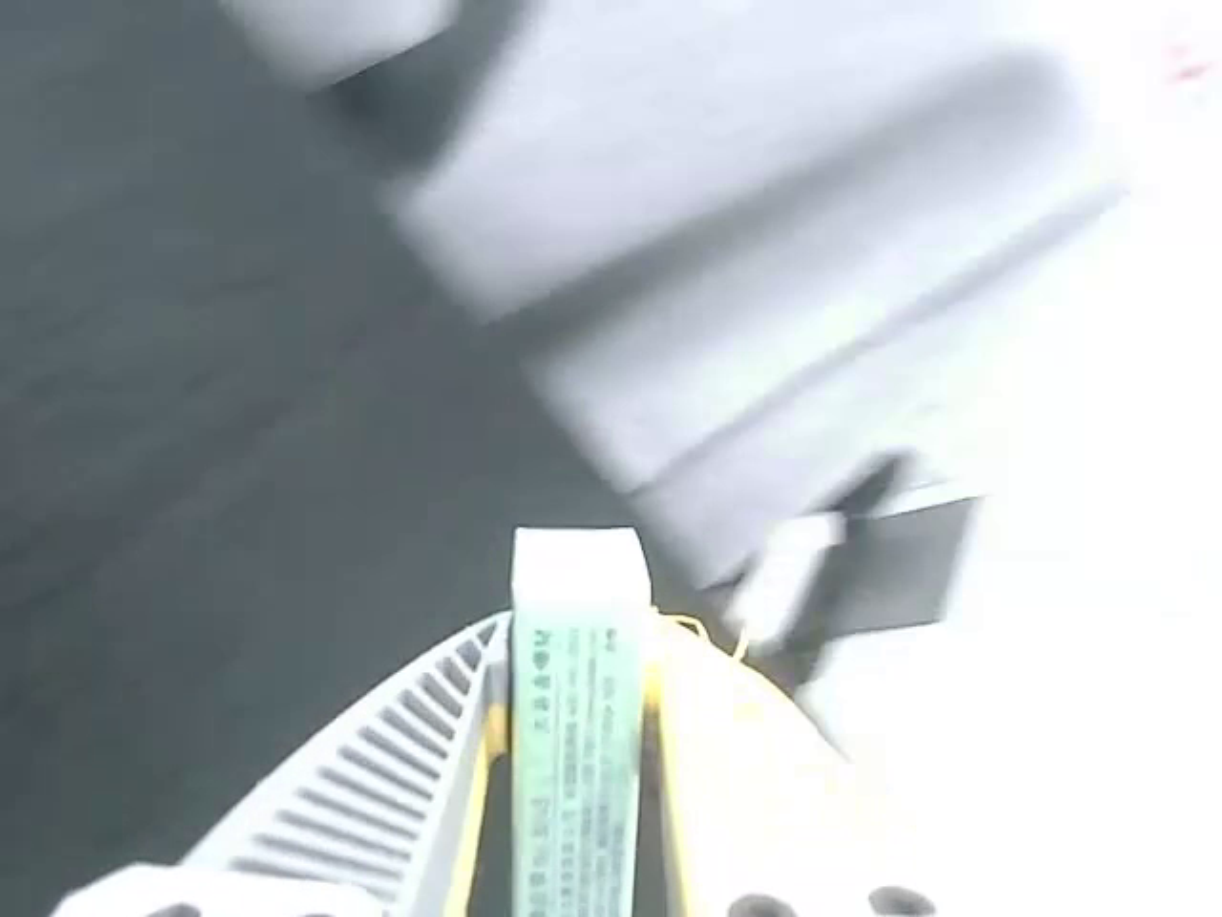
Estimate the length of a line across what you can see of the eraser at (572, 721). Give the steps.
True size ≈ 1.8 cm
Edge pixels: (510, 719), (642, 724)
Apparent size = sqrt((642 - 510)^2 + (724 - 719)^2) = 132 px
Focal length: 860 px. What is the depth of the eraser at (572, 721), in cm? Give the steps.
Distance = focal length * true size / apparent size = 860 * 1.8 / 132 = 11.7 cm
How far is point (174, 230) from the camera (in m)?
0.348
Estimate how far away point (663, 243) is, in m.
0.500
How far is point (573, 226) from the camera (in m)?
0.490
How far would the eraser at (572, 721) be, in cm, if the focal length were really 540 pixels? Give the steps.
Distance = focal length * true size / apparent size = 540 * 1.8 / 132 = 7.4 cm
